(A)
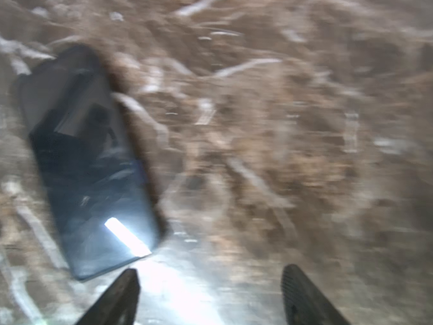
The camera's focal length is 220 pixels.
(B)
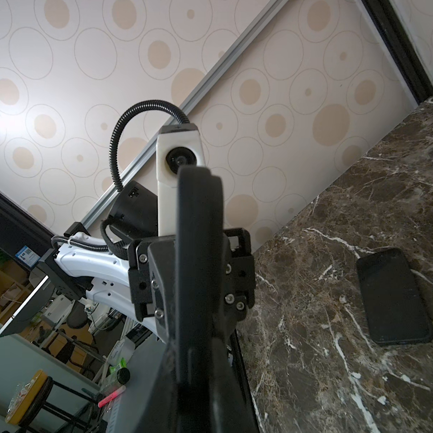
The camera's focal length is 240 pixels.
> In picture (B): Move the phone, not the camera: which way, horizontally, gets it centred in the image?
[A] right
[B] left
B
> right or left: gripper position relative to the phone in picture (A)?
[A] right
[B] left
A
